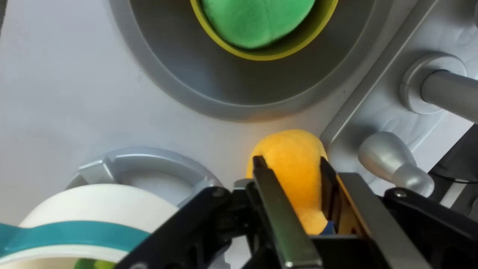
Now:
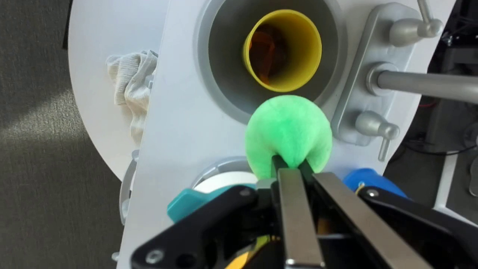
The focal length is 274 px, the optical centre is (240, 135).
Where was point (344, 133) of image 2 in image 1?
[337, 157]
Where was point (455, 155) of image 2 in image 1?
[464, 184]
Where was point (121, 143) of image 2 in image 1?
hidden
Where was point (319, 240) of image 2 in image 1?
on the gripper
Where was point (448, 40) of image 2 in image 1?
out of view
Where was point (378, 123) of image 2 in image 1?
[398, 161]
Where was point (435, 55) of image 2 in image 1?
out of view
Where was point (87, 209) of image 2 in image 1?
hidden
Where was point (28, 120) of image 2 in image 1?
hidden
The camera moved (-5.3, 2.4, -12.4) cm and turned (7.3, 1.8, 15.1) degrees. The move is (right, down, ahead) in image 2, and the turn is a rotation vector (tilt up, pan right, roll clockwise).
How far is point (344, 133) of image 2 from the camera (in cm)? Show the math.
Match in image 1: (337, 157)
Lens distortion: small
Without the rotation = (337, 157) rotated by (-7.3, -1.8, -15.1) degrees = (336, 167)
Disparity in y = 167 - 133 = 34 px
Pixels from centre = 167 - 135 = 32 px
Depth = (focal length * move down - pixels from centre * move ahead) / disparity = (274 * 2.4 - 32 * (-12.4)) / 34 = (657.6 - (-396.8)) / 34 = 1054.4 / 34 = 31.0 cm
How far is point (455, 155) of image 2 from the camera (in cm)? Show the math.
Match in image 1: (464, 184)
Lens distortion: small
Without the rotation = (464, 184) rotated by (-7.3, -1.8, -15.1) degrees = (463, 159)
Disparity in x = 463 - 455 = 8 px, too small to triangulate
Depth by eye ≈ 183.5 cm
